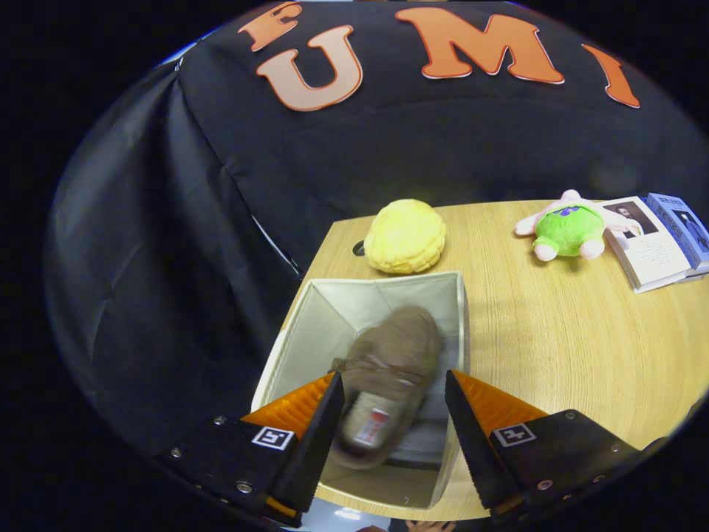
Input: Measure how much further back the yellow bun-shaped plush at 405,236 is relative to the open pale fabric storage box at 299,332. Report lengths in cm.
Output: 12.7
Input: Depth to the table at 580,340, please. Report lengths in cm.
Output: 22.6
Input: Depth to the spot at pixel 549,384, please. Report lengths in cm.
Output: 21.1
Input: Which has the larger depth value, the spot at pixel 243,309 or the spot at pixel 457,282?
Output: spot at pixel 243,309
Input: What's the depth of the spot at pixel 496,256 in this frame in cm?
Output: 41.4
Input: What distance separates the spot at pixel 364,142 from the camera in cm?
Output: 58.1
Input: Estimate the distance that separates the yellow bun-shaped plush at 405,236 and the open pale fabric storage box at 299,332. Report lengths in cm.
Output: 24.6
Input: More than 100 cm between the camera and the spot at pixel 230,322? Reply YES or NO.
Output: NO
